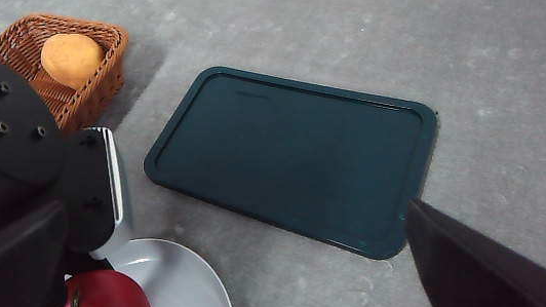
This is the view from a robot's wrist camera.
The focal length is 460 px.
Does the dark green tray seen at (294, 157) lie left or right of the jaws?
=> Right.
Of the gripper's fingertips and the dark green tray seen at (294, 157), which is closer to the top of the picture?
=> The dark green tray seen at (294, 157).
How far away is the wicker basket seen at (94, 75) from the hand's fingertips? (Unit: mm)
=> Around 431 millimeters.
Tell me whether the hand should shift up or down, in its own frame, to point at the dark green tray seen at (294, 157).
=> Down.
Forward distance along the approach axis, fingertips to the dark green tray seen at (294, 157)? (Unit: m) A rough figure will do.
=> Around 0.30 meters.
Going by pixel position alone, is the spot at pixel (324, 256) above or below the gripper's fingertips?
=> Below.
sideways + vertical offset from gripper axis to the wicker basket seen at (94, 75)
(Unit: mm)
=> 157 millimeters left, 86 millimeters down.
